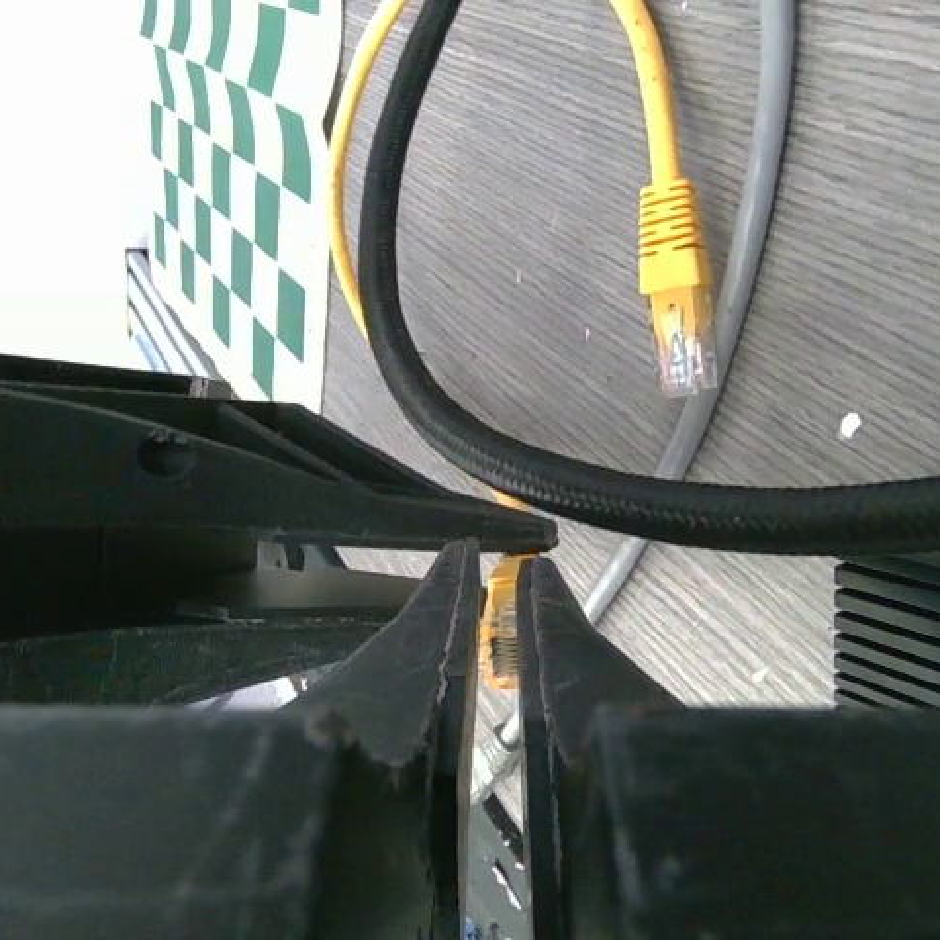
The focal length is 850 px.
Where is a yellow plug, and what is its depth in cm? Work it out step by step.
Position in the image: (676, 282)
Edge pixels: (670, 183), (683, 394)
Size in the image = sqrt((683 - 670)^2 + (394 - 183)^2) = 211 px
Real size: about 4.4 cm
Distance from the camera = focal length * real size / size in the image = 850 * 4.4 / 211 = 17.7 cm
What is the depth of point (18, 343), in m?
0.696
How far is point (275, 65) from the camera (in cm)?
36.8
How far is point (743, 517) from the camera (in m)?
0.086
